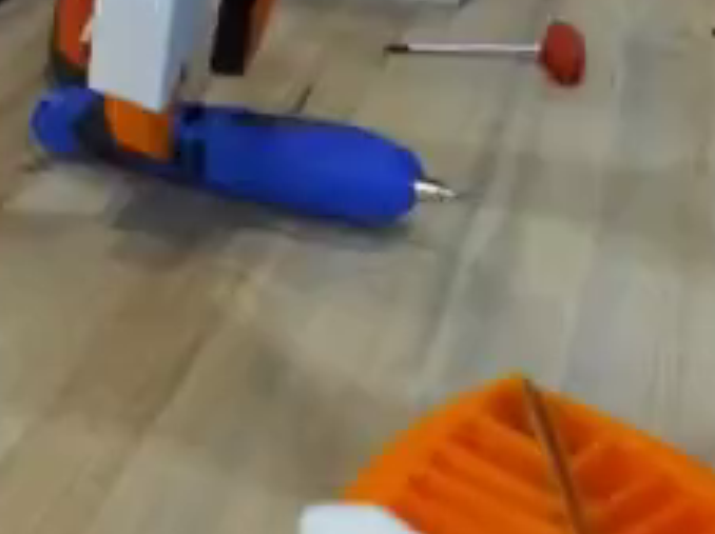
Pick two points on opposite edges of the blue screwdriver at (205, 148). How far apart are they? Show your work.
Actual span ≈ 22.0 cm
Endpoints: (33, 117), (453, 193)
Span in the image = sqrt((453 - 33)^2 + (193 - 117)^2) = 427 px
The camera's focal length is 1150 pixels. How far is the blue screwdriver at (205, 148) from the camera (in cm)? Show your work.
Depth = focal length * actual span / span in the image = 1150 * 22.0 / 427 = 59.3 cm
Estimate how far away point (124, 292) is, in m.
0.518
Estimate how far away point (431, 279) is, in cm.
53.2
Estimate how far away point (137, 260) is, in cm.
54.0
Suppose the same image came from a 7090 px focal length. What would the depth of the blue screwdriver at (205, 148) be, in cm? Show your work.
Depth = focal length * actual span / span in the image = 7090 * 22.0 / 427 = 365.3 cm
